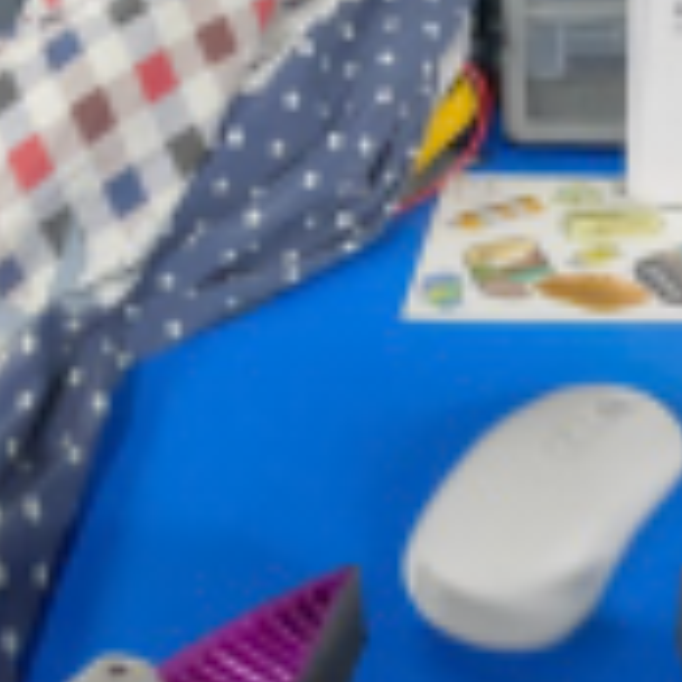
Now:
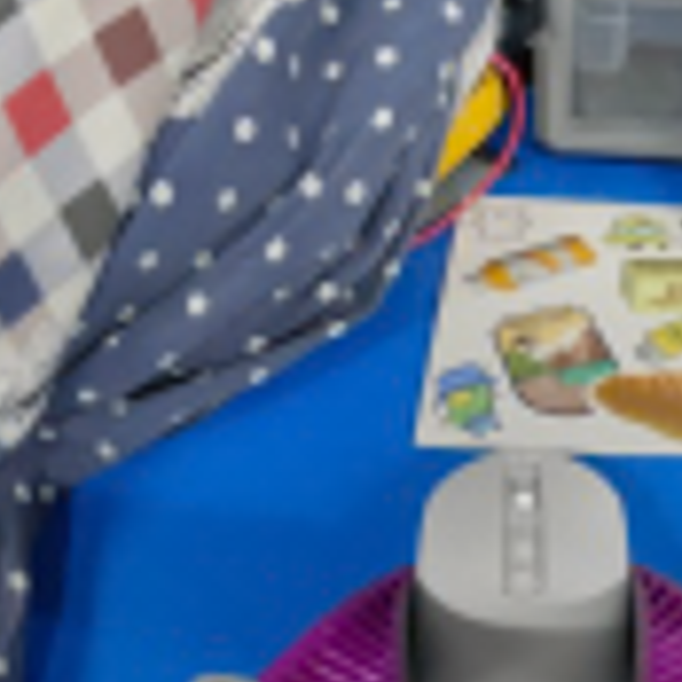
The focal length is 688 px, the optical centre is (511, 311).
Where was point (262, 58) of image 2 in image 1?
[304, 54]
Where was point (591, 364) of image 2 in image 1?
[534, 269]
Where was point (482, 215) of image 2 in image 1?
[460, 185]
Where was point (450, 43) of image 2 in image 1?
[431, 49]
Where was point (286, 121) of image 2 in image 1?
[319, 98]
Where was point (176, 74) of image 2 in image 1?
[247, 62]
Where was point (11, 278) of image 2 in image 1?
[126, 185]
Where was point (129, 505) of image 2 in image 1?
[189, 365]
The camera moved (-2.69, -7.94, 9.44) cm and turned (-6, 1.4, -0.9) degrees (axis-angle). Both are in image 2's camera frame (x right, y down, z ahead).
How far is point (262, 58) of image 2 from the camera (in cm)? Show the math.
Same point in image 1: (304, 54)
Lens distortion: too large to triangulate
Depth ≈ 20.7 cm
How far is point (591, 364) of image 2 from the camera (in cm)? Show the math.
Same point in image 1: (534, 269)
Lens distortion: small
Corrected for the turn = (534, 269) rotated by (6, -1.4, 0.9) degrees = (519, 196)
Disparity in y = 196 - 364 = -168 px
Pixels from centre = 196 - 311 = -115 px
Depth = (focal length · move down - pixels from centre · move ahead) / disparity = (688 · (-7.94) - (-115) · 9.44) / (-168) = (-5462.72 - (-1085.6)) / (-168) = -4377.12 / (-168) = 26.1 cm
